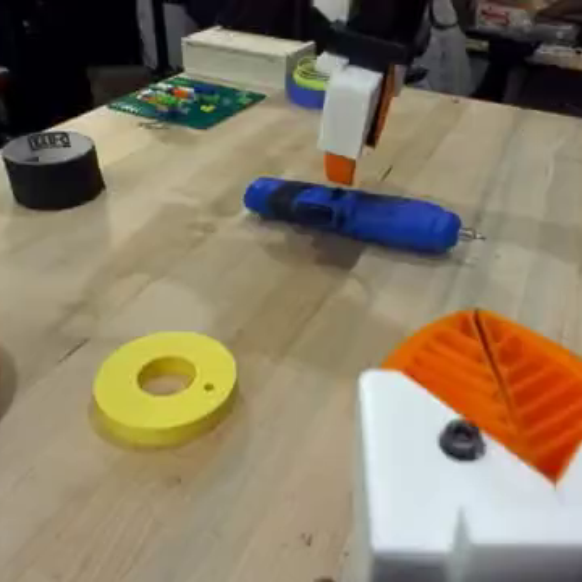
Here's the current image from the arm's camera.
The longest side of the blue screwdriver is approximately 230 mm.
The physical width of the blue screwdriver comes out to 46 mm.
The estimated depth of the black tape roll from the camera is 554 mm.
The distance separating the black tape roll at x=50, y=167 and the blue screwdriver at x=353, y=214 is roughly 288 mm.
